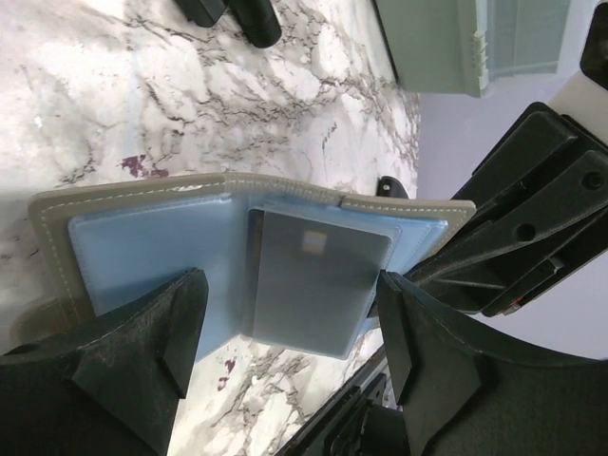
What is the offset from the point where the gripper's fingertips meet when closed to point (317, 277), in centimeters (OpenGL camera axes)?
(1.1, 0.0, -0.8)

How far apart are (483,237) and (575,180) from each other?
0.043 m

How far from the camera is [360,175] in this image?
16.32 inches

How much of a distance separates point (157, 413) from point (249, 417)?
17.3 centimetres

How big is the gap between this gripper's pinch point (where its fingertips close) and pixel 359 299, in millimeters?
36

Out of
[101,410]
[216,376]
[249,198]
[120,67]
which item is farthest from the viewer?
[216,376]

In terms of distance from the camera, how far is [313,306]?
0.557ft

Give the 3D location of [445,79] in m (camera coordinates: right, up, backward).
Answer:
(0.177, 0.196, -0.474)

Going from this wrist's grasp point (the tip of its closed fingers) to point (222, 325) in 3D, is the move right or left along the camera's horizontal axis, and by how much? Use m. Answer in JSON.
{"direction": "left", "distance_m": 0.033}

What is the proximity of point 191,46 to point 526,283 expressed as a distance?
21.1cm

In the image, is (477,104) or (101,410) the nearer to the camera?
(101,410)

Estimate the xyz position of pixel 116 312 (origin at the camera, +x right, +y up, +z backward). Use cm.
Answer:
(-5.0, -2.1, -9.8)

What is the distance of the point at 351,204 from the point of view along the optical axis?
0.449 ft

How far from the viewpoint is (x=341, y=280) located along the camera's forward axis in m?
0.158

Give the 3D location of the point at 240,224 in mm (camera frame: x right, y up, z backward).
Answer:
(-25, 3, -139)

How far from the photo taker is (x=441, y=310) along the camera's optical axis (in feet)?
0.323

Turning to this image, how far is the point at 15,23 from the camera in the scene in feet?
0.398

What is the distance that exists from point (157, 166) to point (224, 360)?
124 mm

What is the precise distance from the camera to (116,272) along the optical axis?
4.86 inches

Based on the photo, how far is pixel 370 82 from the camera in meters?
0.426

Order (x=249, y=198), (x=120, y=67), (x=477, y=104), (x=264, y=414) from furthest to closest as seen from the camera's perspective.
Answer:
(x=477, y=104) → (x=264, y=414) → (x=120, y=67) → (x=249, y=198)

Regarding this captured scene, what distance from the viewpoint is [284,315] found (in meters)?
0.175

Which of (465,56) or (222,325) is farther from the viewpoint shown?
(465,56)

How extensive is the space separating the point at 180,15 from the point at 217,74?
1.31 inches

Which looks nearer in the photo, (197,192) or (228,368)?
(197,192)

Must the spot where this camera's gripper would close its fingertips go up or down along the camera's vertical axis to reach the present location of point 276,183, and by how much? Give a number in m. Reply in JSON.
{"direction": "up", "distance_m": 0.036}

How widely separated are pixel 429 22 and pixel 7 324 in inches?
17.71
